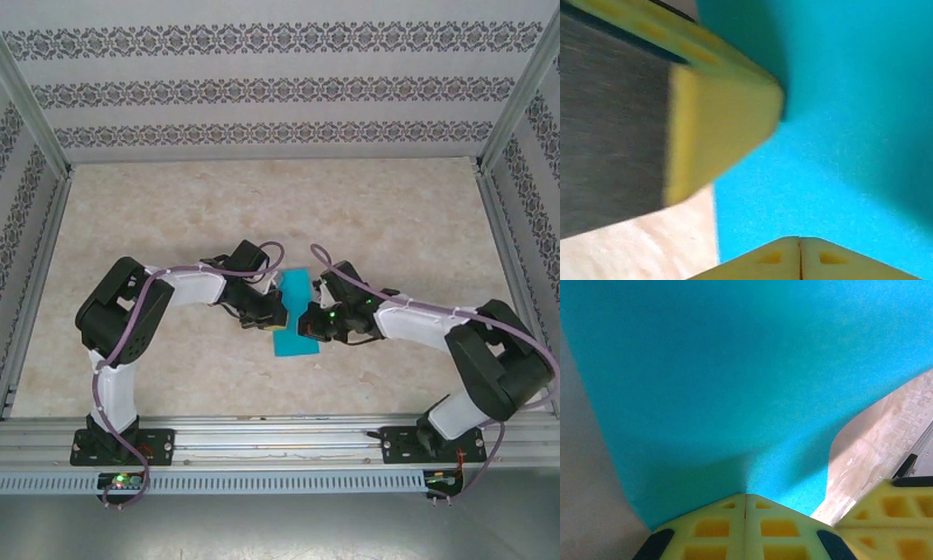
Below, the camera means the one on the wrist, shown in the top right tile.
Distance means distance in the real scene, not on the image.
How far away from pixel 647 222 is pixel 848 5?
0.14 metres

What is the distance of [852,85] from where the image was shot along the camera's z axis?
0.331ft

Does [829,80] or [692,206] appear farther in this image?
[692,206]

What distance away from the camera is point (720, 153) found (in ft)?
0.34

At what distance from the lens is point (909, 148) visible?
0.313ft

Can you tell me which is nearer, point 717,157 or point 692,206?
point 717,157

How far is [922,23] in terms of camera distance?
3.28 inches

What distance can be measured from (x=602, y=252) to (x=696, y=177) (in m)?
0.17

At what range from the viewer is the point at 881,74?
0.09 m

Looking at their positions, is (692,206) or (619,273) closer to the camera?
(692,206)

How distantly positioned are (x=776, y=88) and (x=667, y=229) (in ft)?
0.33

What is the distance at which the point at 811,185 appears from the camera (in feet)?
0.40

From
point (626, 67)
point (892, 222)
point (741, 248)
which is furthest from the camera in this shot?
point (741, 248)

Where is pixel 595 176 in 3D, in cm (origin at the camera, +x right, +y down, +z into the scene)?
(-3.2, 0.8, 9.4)

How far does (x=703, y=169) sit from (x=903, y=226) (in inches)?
2.06

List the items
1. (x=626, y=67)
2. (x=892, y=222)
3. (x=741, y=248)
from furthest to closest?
(x=741, y=248) > (x=892, y=222) > (x=626, y=67)

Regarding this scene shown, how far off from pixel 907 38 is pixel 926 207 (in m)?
0.04

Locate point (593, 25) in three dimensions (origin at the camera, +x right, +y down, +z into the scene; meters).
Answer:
(-0.029, -0.022, 0.080)

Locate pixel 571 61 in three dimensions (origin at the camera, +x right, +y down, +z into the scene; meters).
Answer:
(-0.033, -0.015, 0.082)

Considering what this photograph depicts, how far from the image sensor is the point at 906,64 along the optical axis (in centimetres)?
8.9

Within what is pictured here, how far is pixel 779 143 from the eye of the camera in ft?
0.41

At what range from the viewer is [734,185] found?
0.14 m
